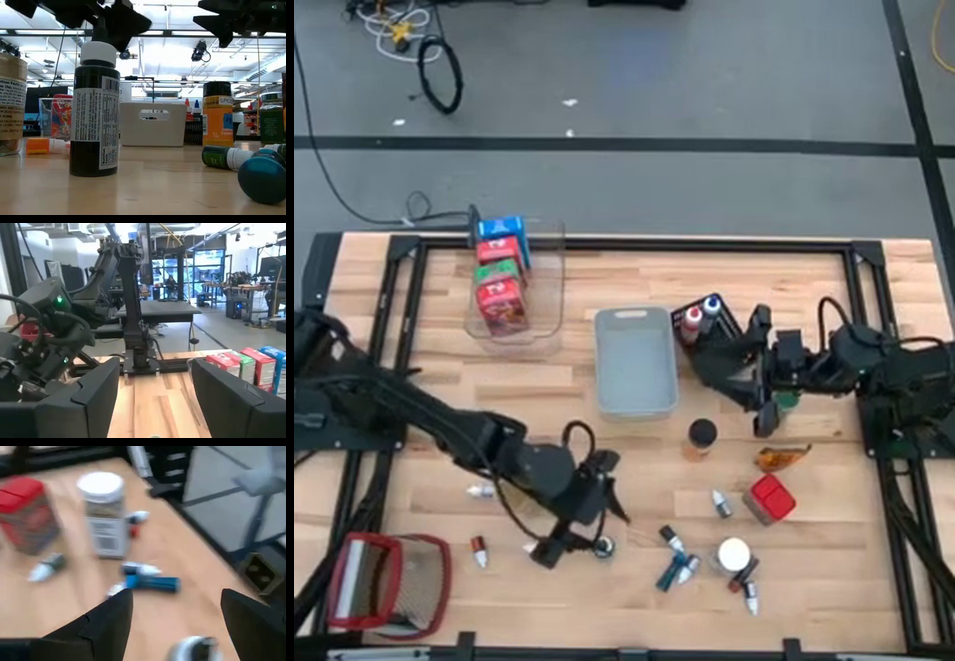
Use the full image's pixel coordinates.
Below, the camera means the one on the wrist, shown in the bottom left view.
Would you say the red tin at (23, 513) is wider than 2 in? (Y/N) Y.
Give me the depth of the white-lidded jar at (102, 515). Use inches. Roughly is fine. 9 in.
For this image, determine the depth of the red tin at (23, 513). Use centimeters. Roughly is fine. 25 cm.
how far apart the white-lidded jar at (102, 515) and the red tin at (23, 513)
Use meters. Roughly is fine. 0.10 m.
